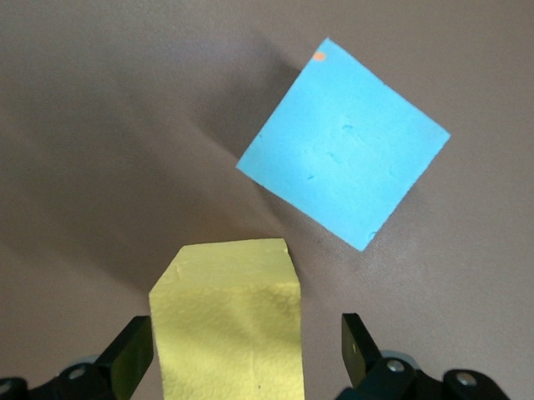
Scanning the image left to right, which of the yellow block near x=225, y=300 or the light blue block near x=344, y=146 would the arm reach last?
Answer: the light blue block
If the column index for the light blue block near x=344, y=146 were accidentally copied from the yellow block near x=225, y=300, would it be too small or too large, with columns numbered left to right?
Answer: too small
